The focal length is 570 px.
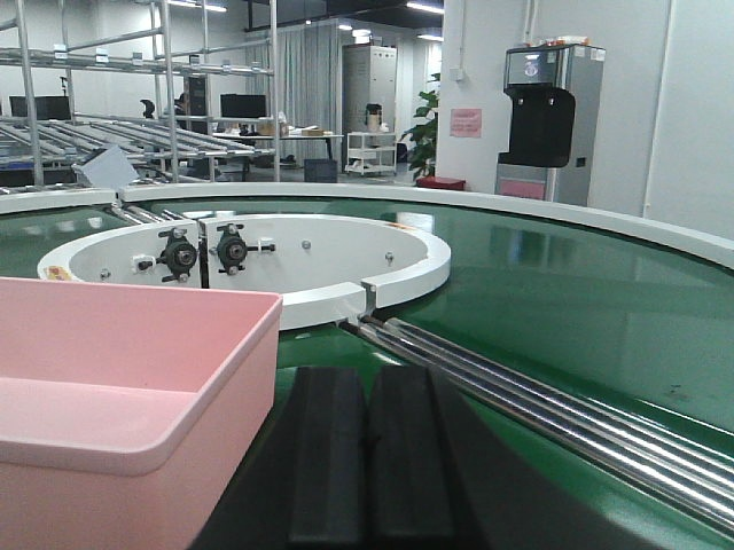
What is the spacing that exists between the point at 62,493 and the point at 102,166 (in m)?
1.77

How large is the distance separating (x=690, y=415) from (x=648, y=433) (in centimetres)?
5.9

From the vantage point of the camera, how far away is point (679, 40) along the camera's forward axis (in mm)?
2905

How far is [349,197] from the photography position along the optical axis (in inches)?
65.61

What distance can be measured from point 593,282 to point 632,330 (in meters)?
0.21

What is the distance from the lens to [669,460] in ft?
1.45

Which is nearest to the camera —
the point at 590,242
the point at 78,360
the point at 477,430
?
the point at 477,430

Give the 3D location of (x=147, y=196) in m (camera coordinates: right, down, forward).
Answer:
(-0.582, -0.159, 1.519)

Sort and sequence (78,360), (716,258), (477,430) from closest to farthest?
(477,430)
(78,360)
(716,258)

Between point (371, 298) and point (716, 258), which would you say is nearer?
point (371, 298)

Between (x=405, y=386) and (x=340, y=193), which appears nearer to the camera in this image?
(x=405, y=386)

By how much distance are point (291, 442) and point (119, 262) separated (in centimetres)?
96.7

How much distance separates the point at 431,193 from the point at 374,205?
17.9cm

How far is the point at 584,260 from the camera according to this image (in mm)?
1035

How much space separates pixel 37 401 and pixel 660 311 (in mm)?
740

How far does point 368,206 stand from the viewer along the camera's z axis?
1.55 meters

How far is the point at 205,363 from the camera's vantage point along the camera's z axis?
51.7 cm

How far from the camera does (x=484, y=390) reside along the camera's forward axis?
54.2 cm

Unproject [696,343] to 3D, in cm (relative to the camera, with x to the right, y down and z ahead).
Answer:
(38.6, 10.2, 66.7)

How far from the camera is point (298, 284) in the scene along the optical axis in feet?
3.91

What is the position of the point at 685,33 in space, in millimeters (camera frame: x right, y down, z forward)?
(1609, -1124, 2880)

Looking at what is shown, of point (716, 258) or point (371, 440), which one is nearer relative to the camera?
point (371, 440)

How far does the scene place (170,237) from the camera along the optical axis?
1.06 m
